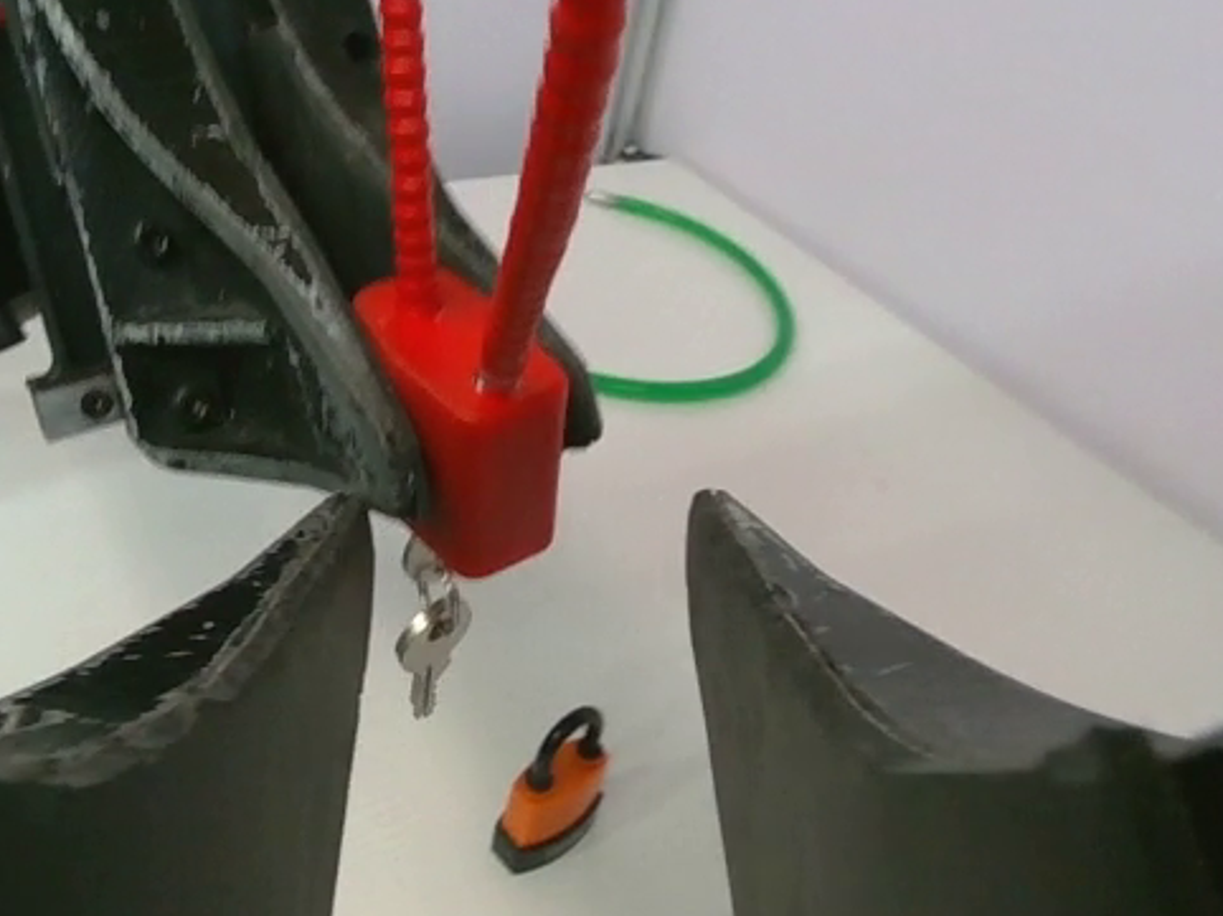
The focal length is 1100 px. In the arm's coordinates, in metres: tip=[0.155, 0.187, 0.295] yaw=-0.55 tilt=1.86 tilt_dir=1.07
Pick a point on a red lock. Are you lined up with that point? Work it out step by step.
Red lock: pixel (483, 435)
Where the gripper would land if it went straight down: (526, 510)
Gap right in the picture ≈ -0.007 m
Gap up in the picture ≈ -0.006 m, after correcting for the viewing angle (in raw pixels, the point is above the landing spot)
Picture right, in the arm's axes = (cos(yaw), sin(yaw)) = (cos(-0.55), sin(-0.55)) = (0.853, -0.523)
Picture up, in the arm's axes = (-sin(yaw), cos(yaw)) = (0.523, 0.853)
Move = gap right × picture right + gap up × picture up = -0.007 × (0.853, -0.523) + (-0.006) × (0.523, 0.853) = (-0.009, -0.001) m
Goal = tip + move = (0.155, 0.187) + (-0.009, -0.001) = (0.146, 0.186) m
Length of the move = √((-0.009)² + (-0.001)²) = 0.009 m
Lined up (within 0.02 m)? 0.009 < 0.02, so yes
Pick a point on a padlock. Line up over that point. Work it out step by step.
Padlock: pixel (556, 792)
Where the gripper would land if it went straight down: (526, 510)
Gap right in the picture ≈ 0.048 m
Gap up in the picture ≈ 0.142 m, after correcting for the viewing angle (in raw pixels, the point is below the landing spot)
Picture right, in the arm's axes = (cos(yaw), sin(yaw)) = (cos(-0.55), sin(-0.55)) = (0.853, -0.523)
Picture up, in the arm's axes = (-sin(yaw), cos(yaw)) = (0.523, 0.853)
Move = gap right × picture right + gap up × picture up = 0.048 × (0.853, -0.523) + 0.142 × (0.523, 0.853) = (0.115, 0.096) m
Goal = tip + move = (0.155, 0.187) + (0.115, 0.096) = (0.270, 0.283) m
Length of the move = √(0.115² + 0.096²) = 0.150 m
Lined up already (within 0.02 m)? 0.150 ≥ 0.02, so no
